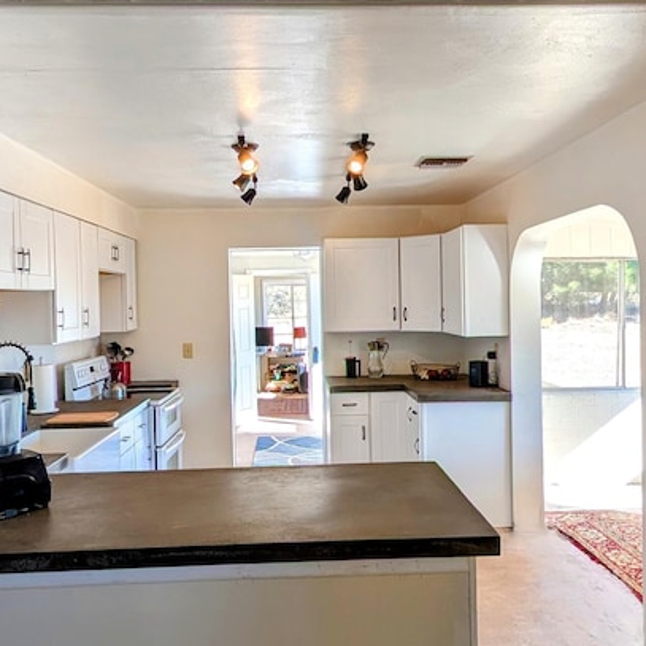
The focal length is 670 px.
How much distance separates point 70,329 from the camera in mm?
3794

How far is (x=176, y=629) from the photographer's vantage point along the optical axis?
1.59 m

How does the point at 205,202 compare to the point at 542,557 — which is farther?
the point at 205,202

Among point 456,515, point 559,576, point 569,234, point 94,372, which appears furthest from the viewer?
point 569,234

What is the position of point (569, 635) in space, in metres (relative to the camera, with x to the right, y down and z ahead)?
(1.11, 1.42, 3.06)

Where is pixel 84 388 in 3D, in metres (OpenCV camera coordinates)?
(-1.60, 0.44, 4.31)

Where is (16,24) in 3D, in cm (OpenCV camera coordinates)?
(-79, -77, 170)

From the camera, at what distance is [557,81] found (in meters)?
2.49

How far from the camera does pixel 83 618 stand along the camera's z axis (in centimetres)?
155

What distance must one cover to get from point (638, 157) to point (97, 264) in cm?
309

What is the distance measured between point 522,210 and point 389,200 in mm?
1182

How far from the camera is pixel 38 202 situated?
3.27 metres

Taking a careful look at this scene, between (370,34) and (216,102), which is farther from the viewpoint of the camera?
(216,102)

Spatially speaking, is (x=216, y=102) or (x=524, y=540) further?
(x=524, y=540)

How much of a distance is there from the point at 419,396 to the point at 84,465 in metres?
2.26

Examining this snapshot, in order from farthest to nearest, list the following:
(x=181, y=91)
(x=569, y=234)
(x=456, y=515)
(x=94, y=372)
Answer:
(x=569, y=234)
(x=94, y=372)
(x=181, y=91)
(x=456, y=515)

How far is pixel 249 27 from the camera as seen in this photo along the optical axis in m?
1.84

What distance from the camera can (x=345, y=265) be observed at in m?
5.24

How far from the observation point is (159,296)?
5.40 meters

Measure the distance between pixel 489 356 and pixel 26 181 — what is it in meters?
3.38

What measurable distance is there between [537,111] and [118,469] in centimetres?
275

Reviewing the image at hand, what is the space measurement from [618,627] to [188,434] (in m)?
3.39

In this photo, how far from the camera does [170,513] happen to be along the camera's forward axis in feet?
5.85
